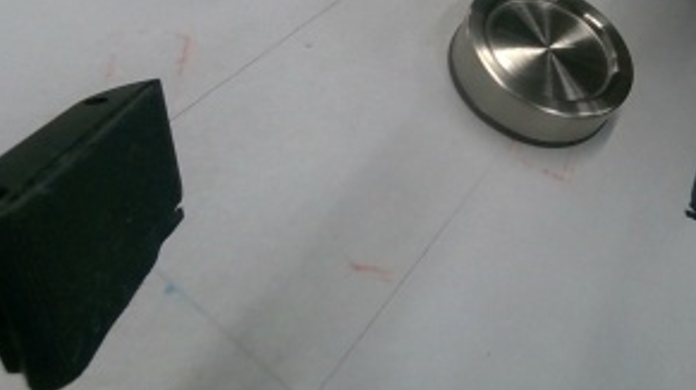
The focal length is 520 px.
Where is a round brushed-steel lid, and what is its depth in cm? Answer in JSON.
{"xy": [539, 56], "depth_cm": 20.5}
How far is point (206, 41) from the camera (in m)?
0.19
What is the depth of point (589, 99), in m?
0.20
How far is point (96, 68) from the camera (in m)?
0.18
